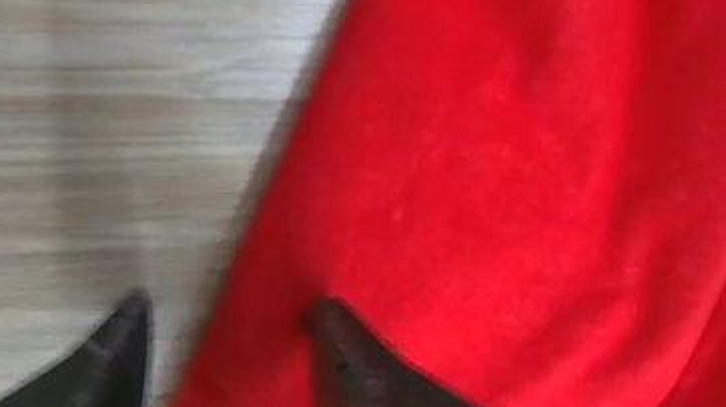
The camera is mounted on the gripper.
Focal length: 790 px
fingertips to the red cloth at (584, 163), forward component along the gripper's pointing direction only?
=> 1.0 in.
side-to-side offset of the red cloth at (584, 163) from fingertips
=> Right: 2.8 in.
